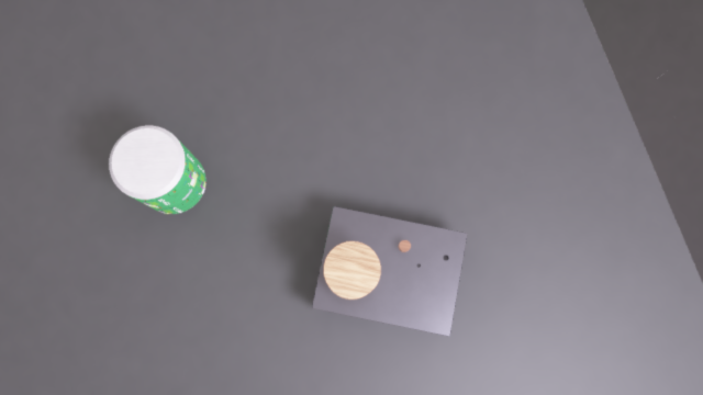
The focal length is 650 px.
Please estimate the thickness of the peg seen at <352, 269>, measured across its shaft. ~5.3 cm
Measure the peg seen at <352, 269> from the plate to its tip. ~6.4 cm
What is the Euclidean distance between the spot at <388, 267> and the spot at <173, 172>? ~23.6 cm
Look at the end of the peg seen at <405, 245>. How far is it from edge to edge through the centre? ~1.2 cm
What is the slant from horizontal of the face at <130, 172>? ~0°
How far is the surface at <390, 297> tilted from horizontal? ~0°
